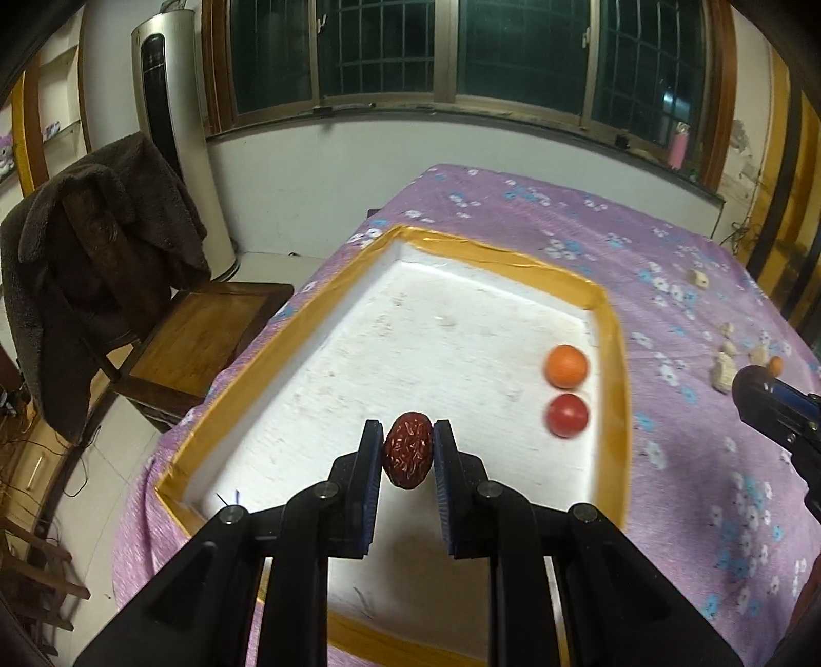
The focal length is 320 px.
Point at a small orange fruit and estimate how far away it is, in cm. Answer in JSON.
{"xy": [565, 364], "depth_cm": 19.9}
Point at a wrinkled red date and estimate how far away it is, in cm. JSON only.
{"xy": [409, 443], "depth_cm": 10.9}
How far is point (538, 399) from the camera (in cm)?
20.7
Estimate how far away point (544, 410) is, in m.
0.201
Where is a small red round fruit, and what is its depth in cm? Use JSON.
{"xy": [568, 415], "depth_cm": 17.4}
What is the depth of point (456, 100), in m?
1.026
